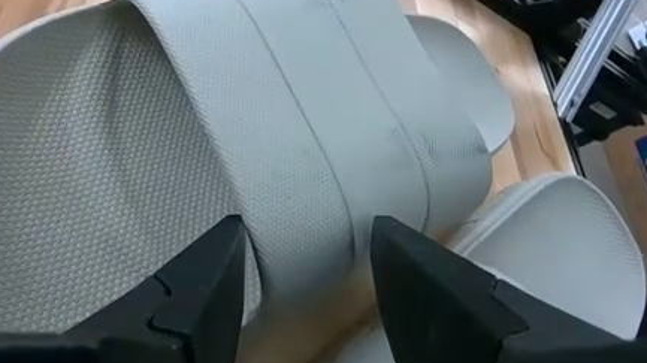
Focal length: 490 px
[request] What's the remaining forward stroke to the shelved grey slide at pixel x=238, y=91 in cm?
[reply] 2.0cm
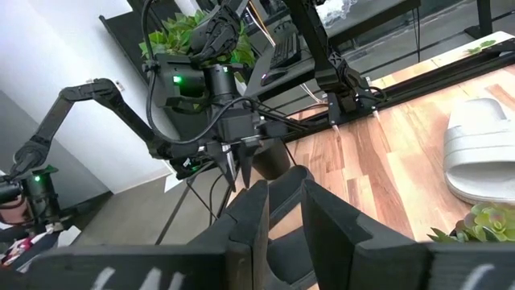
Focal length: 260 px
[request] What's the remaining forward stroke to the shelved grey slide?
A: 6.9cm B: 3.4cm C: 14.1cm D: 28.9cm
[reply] D
